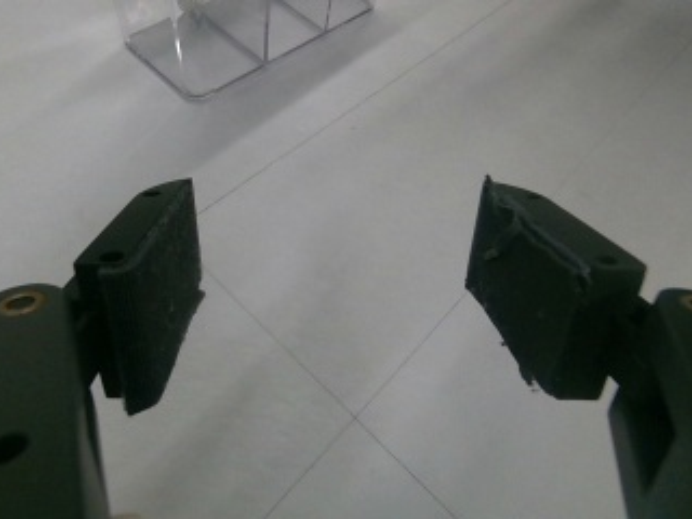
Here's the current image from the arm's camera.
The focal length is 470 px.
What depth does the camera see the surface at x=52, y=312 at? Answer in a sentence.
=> That's 7.2 cm.
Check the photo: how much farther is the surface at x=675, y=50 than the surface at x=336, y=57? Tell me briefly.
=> 5.1 cm.
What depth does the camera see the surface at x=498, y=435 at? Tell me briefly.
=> Roughly 15.2 cm.
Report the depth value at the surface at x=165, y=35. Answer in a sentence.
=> The surface at x=165, y=35 sits about 22.4 cm away.
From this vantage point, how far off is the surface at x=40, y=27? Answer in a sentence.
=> The depth is 21.4 cm.
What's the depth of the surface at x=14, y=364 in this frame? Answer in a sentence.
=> It's 6.2 cm away.
